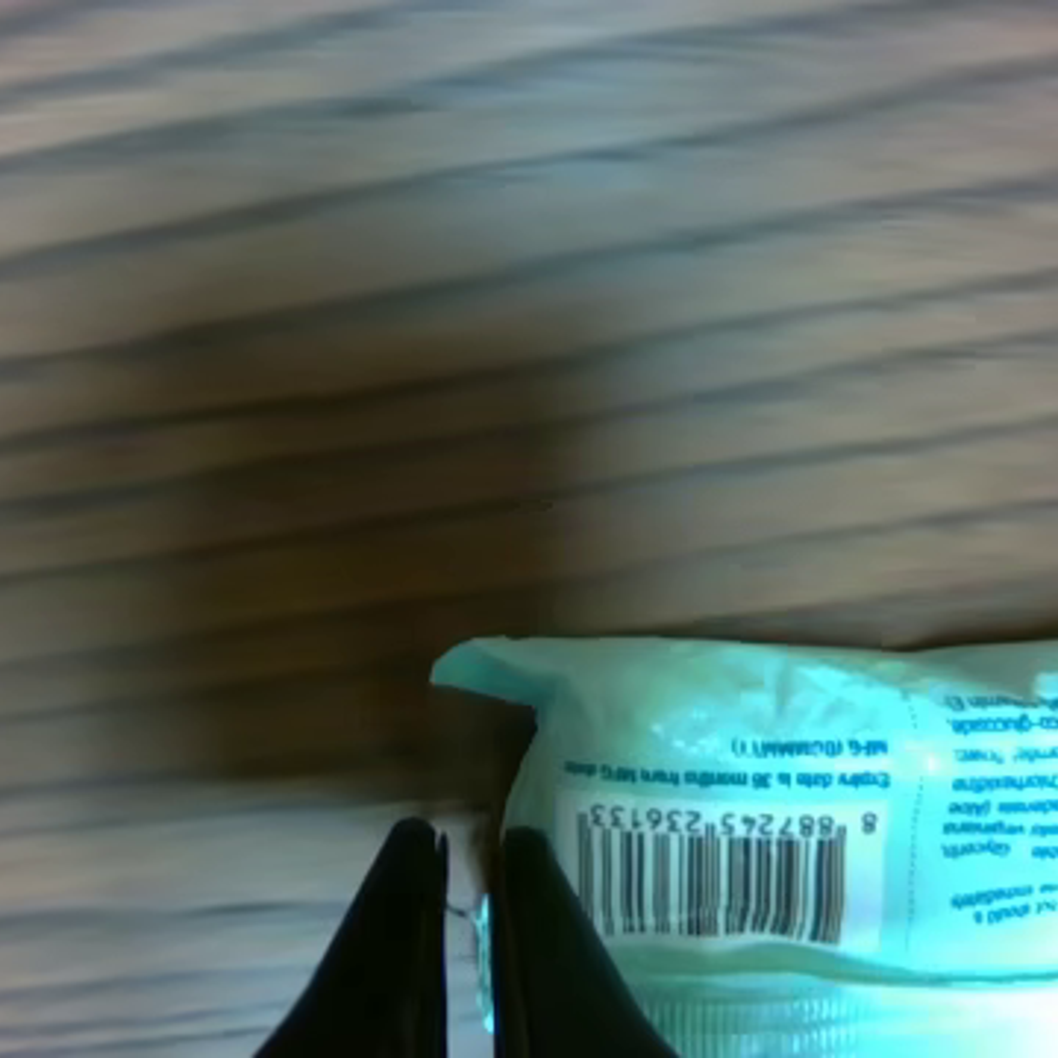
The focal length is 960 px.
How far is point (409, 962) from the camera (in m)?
0.067
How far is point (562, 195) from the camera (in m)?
0.097
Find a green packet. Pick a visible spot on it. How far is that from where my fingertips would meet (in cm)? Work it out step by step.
Where the fingertips would meet: at (494, 874), depth ≈ 9.5 cm
Green packet: at (991, 818), depth ≈ 10.6 cm
Ahead = object depth - fingertip depth = 10.6 - 9.5 = 1.1 cm
Right of the fingertips ≈ 5.5 cm
Down from the fingertips ≈ -0.2 cm
Distance = √(ahead² + right² + down²) = √(1.1² + 5.5² + (-0.2)²) = 5.6 cm
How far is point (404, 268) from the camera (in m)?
0.097
